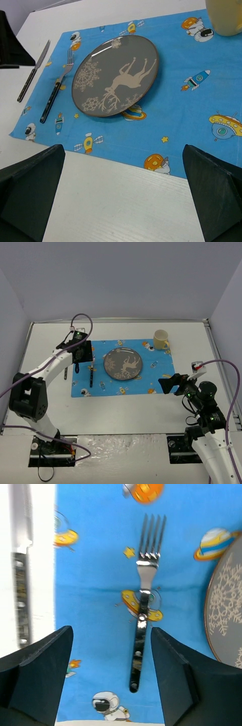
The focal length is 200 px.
Depth comparison of the plate at <116, 75> and pixel <219, 116>: the farther is the plate at <116, 75>.
Depth comparison of pixel <37, 206> and pixel <20, 42>: the farther is pixel <20, 42>.
Depth comparison of pixel <175, 19> and pixel <65, 205>: the farther is pixel <175, 19>.
Depth comparison of pixel <162, 225> and pixel <178, 70>: the farther is pixel <178, 70>.
distance from the plate at <116, 75> to pixel <178, 70> is roughly 13.4 cm
